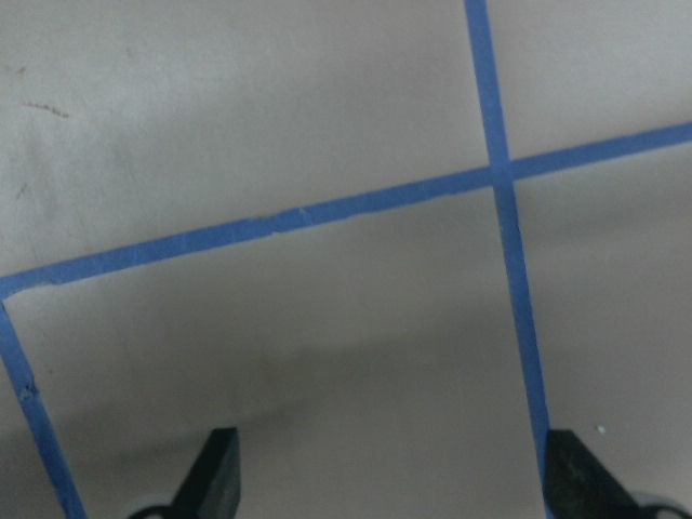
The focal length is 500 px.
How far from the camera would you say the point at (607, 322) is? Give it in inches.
approximately 10.2 in
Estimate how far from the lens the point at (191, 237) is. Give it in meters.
approximately 0.229 m
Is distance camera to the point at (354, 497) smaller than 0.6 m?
yes
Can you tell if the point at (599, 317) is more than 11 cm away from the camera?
yes
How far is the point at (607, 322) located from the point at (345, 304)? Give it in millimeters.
approximately 136 mm
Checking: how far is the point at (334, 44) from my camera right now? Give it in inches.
approximately 8.7 in
